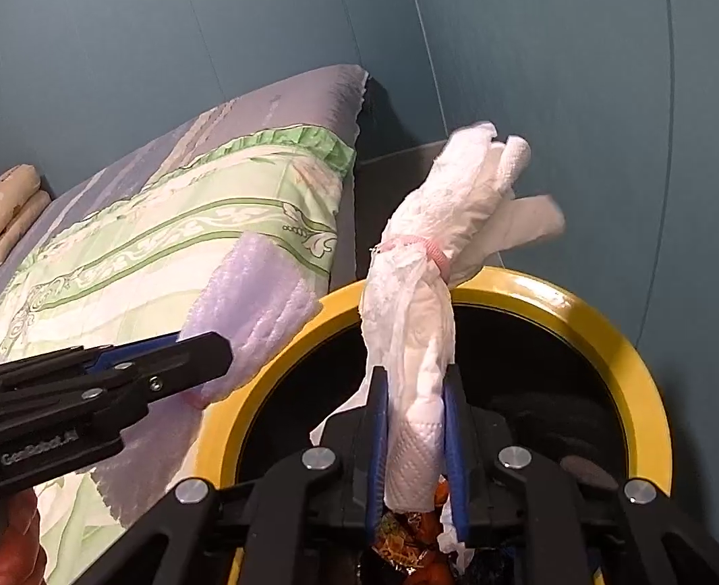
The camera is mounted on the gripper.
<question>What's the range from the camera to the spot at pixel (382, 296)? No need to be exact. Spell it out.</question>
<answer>twelve centimetres</answer>
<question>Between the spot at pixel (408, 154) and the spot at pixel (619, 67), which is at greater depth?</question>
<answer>the spot at pixel (408, 154)</answer>
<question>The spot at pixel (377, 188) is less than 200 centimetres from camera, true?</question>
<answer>yes</answer>
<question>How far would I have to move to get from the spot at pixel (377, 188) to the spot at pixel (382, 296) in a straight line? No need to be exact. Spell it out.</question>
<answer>one hundred fifty centimetres</answer>
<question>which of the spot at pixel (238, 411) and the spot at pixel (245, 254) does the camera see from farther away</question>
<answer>the spot at pixel (238, 411)</answer>
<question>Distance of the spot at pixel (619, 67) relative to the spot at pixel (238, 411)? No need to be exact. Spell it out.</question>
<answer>thirty-six centimetres</answer>
